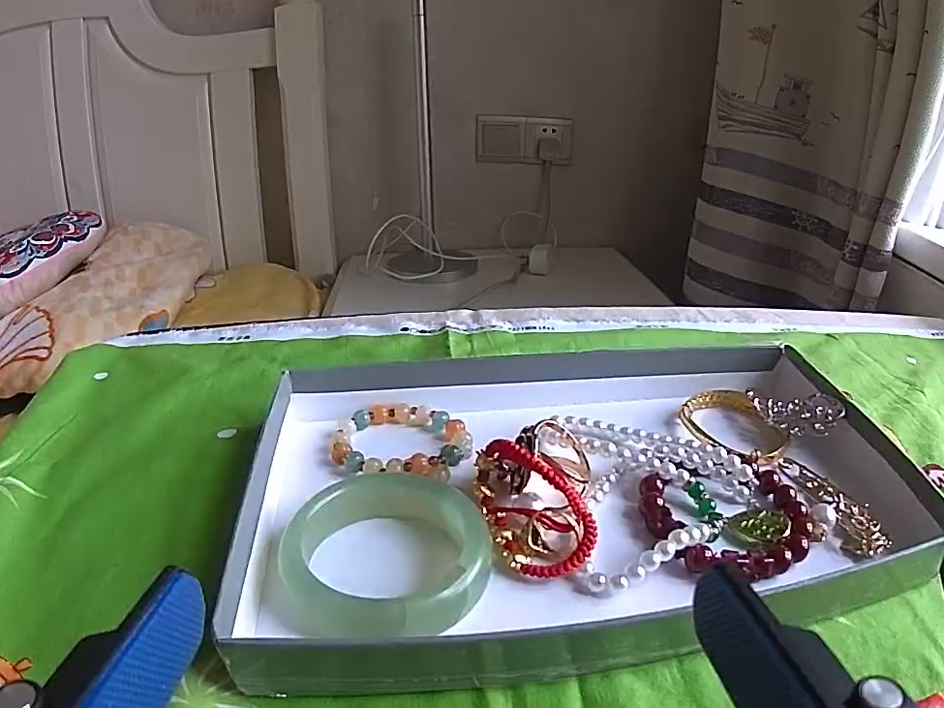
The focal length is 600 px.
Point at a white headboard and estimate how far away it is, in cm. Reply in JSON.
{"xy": [40, 87], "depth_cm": 80.7}
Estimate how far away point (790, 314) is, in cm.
44.2
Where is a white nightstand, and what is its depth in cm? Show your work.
Position in the image: (583, 275)
Edge pixels: (333, 285), (644, 276)
Apparent span = √((644 − 333)² + (285 − 276)²) = 311 px
Real span ≈ 51.1 cm
Distance = focal length × real span / apparent span = 600 × 51.1 / 311 = 98.6 cm
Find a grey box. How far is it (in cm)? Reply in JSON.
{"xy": [459, 661], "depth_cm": 16.3}
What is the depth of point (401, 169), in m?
1.001
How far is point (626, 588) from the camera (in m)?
0.203
